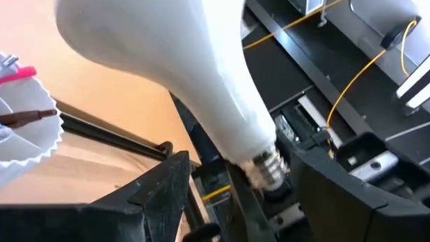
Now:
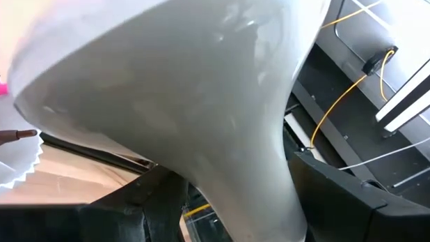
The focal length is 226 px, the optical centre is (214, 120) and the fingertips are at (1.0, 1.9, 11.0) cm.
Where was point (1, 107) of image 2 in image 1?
[22, 90]
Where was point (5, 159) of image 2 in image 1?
[30, 137]
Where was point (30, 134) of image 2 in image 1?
[51, 114]
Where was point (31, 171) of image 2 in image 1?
[55, 148]
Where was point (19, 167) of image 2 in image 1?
[44, 145]
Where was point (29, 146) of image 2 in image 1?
[51, 126]
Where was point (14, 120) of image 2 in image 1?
[36, 101]
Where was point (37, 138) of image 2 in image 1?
[58, 118]
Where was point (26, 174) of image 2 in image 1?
[50, 150]
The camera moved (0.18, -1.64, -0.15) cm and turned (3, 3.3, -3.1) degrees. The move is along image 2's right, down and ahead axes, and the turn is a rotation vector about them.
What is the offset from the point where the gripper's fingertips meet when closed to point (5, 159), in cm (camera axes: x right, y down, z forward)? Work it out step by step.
Same point in image 1: (30, 137)
Lens distortion: small
Corrected for the turn = (30, 137) rotated by (-3, -3.3, 3.1) degrees = (5, 139)
Parallax in y = 139 - 159 = -20 px
Pixels from centre = 139 - 120 = 19 px
Depth = (focal length * move down - pixels from centre * move ahead) / parallax = (226 * (-1.64) - 19 * (-0.15)) / (-20) = (-370.64 - (-2.85)) / (-20) = -367.79 / (-20) = 18.4 cm
Right of the camera: about -17.3 cm
Down from the camera: about 3.2 cm
From the fingertips = (right, down, depth) - fingertips = (-17.3, 3.2, 18.4) - (1.0, 1.9, 11.0) = (-18.3, 1.3, 7.4) cm
Between the fingers? no
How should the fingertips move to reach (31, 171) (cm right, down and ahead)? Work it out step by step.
Same point in image 1: (55, 148)
Lens distortion: small
Corrected for the turn = (55, 148) rotated by (-3, -3.3, 3.1) degrees = (32, 152)
Parallax in y = 152 - 171 = -19 px
Pixels from centre = 152 - 120 = 32 px
Depth = (focal length * move down - pixels from centre * move ahead) / parallax = (226 * (-1.64) - 32 * (-0.15)) / (-19) = (-370.64 - (-4.8)) / (-19) = -365.84 / (-19) = 19.3 cm
Right of the camera: about -15.9 cm
Down from the camera: about 4.5 cm
From the fingertips = (right, down, depth) - fingertips = (-15.9, 4.5, 19.3) - (1.0, 1.9, 11.0) = (-16.9, 2.6, 8.3) cm
Between the fingers? no
